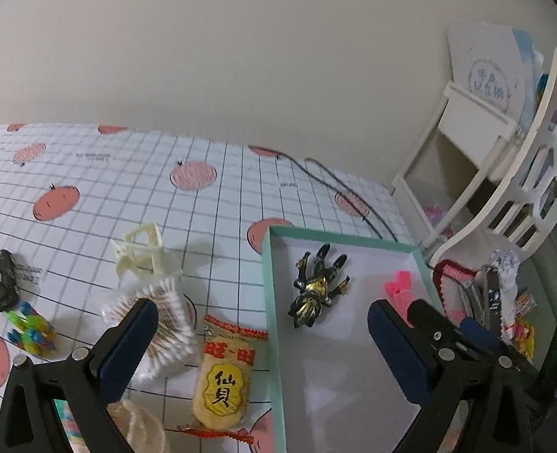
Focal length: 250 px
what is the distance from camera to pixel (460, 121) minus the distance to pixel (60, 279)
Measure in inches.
8.0 inches

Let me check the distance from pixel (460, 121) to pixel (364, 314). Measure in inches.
17.0 inches

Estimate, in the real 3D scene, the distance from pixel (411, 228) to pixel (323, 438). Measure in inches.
18.2 inches

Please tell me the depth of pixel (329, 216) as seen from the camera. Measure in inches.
14.3 inches

